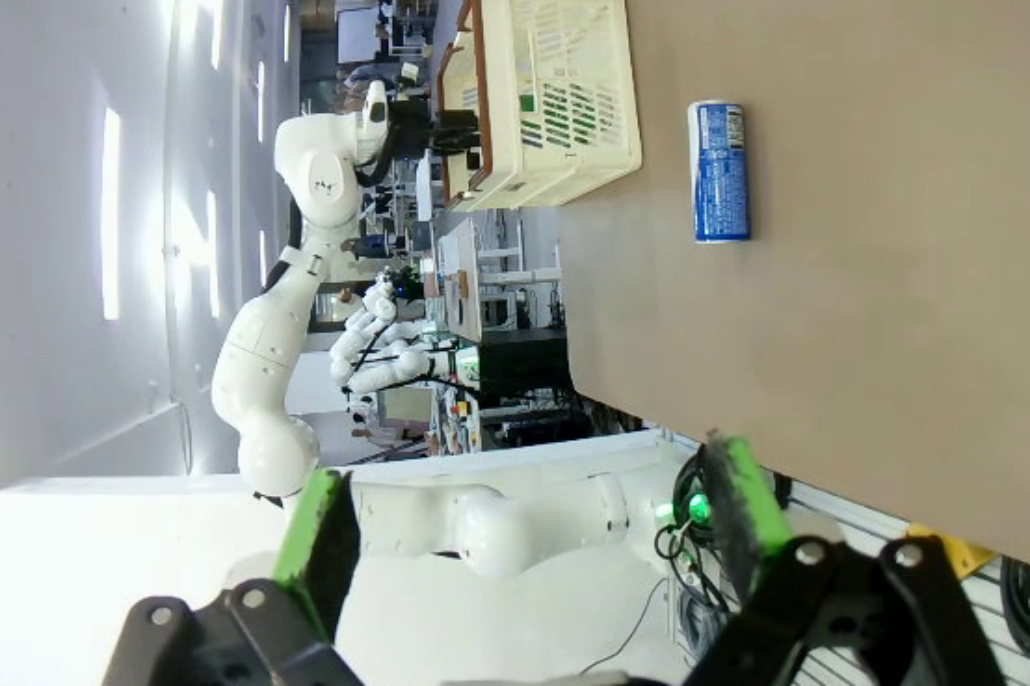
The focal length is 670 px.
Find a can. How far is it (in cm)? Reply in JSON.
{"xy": [716, 119], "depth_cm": 59.0}
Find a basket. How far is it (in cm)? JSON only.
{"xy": [534, 62], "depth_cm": 79.3}
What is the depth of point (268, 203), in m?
5.031
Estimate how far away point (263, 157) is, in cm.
499.4
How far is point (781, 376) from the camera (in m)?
0.583
